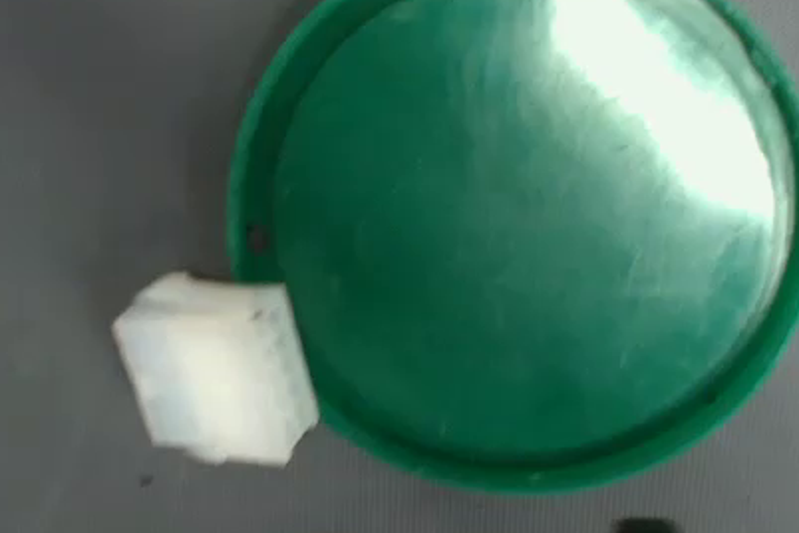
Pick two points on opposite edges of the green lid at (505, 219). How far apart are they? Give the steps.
Actual size: about 8.2 cm
Opposite edges: (305, 341), (774, 56)
Size in pixels = sqrt((774 - 305)^2 + (341 - 56)^2) = 549 px
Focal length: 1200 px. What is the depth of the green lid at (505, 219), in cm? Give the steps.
Depth = focal length * actual size / size in pixels = 1200 * 8.2 / 549 = 17.9 cm
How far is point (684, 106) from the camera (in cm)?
17.6
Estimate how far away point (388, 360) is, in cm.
19.1
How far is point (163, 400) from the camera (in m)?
0.187
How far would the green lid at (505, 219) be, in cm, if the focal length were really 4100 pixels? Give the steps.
Depth = focal length * actual size / size in pixels = 4100 * 8.2 / 549 = 61.2 cm
